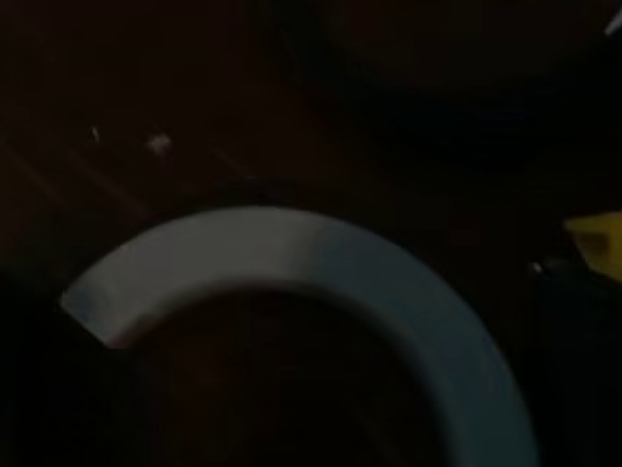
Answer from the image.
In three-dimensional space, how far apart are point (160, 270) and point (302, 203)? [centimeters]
about 2.2 cm
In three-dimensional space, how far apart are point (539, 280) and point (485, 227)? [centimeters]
about 1.5 cm
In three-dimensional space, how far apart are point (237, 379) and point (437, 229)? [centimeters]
about 3.2 cm
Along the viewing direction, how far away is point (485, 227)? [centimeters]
about 11.3 cm
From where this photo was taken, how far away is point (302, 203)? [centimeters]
about 11.4 cm
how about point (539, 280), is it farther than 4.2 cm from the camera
yes
